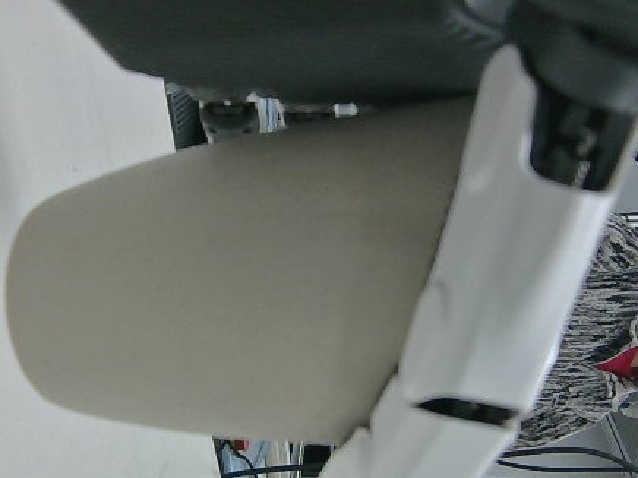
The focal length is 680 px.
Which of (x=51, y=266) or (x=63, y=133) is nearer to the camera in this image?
(x=51, y=266)

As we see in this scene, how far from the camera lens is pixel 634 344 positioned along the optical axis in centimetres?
145.4

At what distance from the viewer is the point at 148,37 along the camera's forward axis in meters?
0.093

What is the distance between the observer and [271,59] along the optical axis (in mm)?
97

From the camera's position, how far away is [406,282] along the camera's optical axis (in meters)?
0.107

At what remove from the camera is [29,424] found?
0.334 m

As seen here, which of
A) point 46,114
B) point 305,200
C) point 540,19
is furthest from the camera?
point 46,114

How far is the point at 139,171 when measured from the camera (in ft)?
0.457

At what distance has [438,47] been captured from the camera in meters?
0.090

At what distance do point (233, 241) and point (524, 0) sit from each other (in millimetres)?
62

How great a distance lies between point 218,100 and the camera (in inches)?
6.26

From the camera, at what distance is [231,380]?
4.64 inches

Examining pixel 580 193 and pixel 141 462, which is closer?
pixel 580 193

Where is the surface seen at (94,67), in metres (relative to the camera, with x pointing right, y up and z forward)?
(-0.134, 0.102, 0.408)

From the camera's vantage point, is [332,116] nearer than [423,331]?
No

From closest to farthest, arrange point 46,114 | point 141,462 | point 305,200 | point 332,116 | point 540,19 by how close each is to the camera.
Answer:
point 540,19, point 305,200, point 332,116, point 46,114, point 141,462

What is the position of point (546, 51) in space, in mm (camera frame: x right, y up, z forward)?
(24, 20, 74)

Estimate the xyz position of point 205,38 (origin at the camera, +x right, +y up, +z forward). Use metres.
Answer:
(-0.015, 0.027, 0.093)

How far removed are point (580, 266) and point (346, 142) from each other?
51 millimetres

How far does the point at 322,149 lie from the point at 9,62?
26.0 cm

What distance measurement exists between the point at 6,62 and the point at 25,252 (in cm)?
22.0

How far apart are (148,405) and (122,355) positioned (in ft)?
0.040

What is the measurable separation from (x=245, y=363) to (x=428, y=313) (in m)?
0.039
